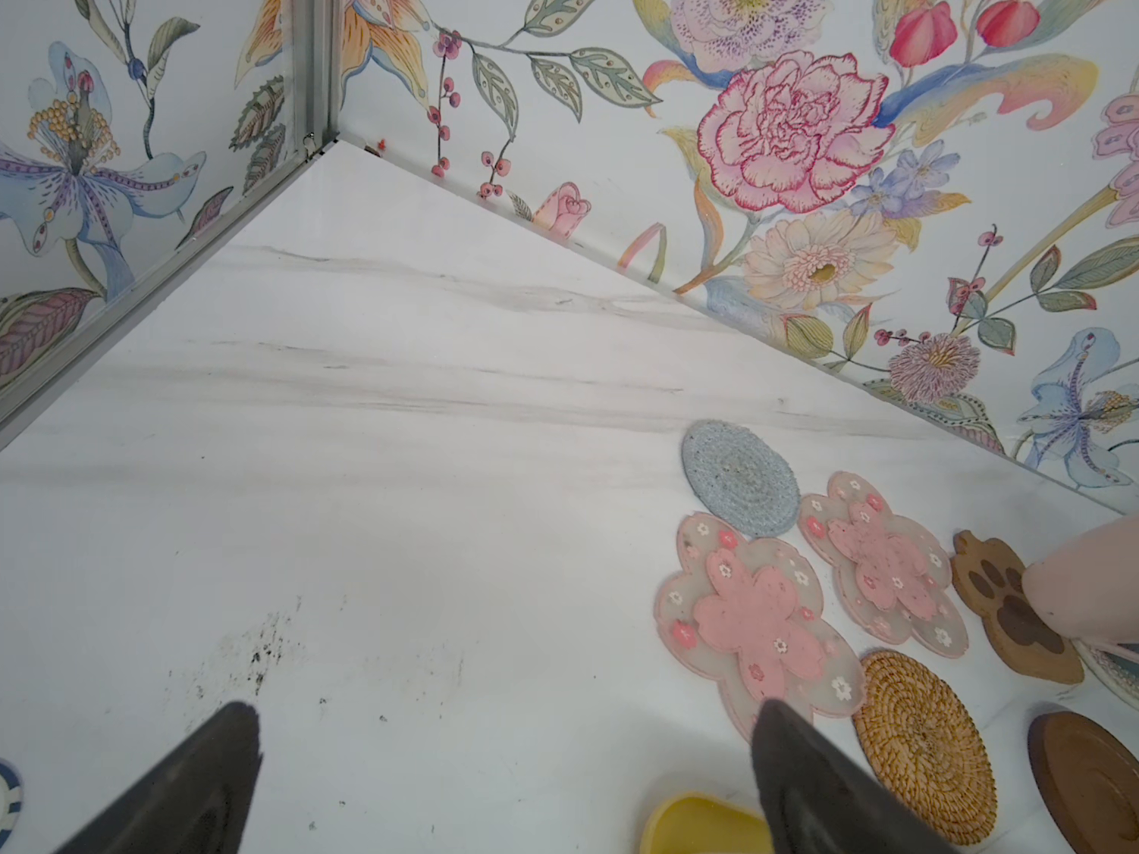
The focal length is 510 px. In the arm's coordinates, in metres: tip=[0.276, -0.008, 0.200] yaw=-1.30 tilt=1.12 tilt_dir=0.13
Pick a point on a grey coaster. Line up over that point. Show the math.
Grey coaster: at (743, 481)
Spot straight below the gripper: (386, 805)
Offset right in the picture ≈ 0.265 m
Offset up in the picture ≈ 0.212 m
Picture right, in the arm's axes = (cos(yaw), sin(yaw)) = (cos(-1.30), sin(-1.30)) = (0.267, -0.964)
Picture up, in the arm's axes = (-sin(yaw), cos(yaw)) = (0.964, 0.267)
Move = offset right × picture right + offset up × picture up = 0.265 × (0.267, -0.964) + 0.212 × (0.964, 0.267) = (0.275, -0.199) m
New position = tip + move = (0.276, -0.008) + (0.275, -0.199) = (0.551, -0.207) m
Length of the move = √(0.275² + (-0.199)²) = 0.339 m
Lined up already (within 0.02 m)? 0.339 ≥ 0.02, so no
